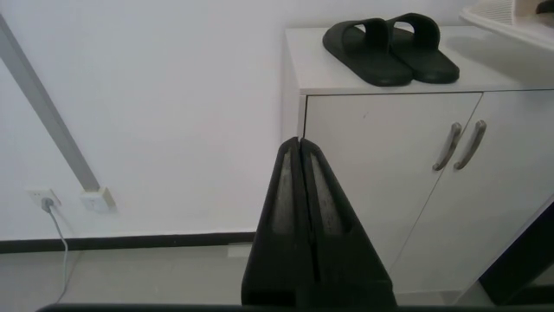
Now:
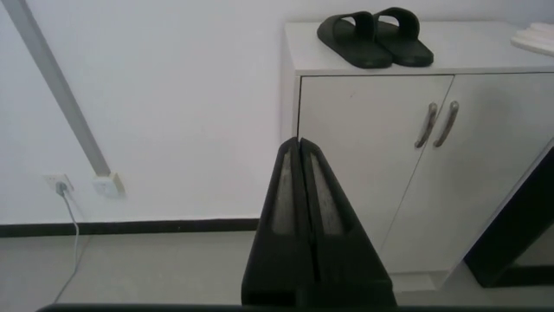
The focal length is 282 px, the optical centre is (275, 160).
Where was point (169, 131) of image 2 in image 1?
[161, 144]
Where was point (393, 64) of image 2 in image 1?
[413, 81]
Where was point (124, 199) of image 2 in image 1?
[115, 214]
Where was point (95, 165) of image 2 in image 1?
[83, 180]
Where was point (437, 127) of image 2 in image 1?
[460, 148]
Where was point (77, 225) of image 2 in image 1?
[65, 241]
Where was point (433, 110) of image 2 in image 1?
[456, 130]
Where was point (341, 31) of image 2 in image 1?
[350, 40]
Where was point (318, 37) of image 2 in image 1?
[325, 47]
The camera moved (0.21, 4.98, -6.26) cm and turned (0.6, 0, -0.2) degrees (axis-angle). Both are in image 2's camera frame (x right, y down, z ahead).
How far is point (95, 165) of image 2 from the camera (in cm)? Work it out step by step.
In image 1: (83, 180)
Lens distortion: small
Corrected for the turn = (83, 180) rotated by (-0.6, 0, 0.2) degrees = (83, 182)
Shift in y = 182 - 165 = 17 px
Pixels from centre = 182 - 160 = 22 px
Depth = (focal length * move down - pixels from centre * move ahead) / shift = (282 * 4.98 - 22 * (-6.26)) / 17 = (1404.36 - (-137.72)) / 17 = 1542.08 / 17 = 90.7 cm
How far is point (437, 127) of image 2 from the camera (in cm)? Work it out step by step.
In image 1: (460, 148)
Lens distortion: small
Corrected for the turn = (460, 148) rotated by (-0.6, 0, 0.2) degrees = (460, 152)
Shift in y = 152 - 127 = 25 px
Pixels from centre = 152 - 160 = -8 px
Depth = (focal length * move down - pixels from centre * move ahead) / shift = (282 * 4.98 - (-8) * (-6.26)) / 25 = (1404.36 - 50.08) / 25 = 1354.28 / 25 = 54.2 cm
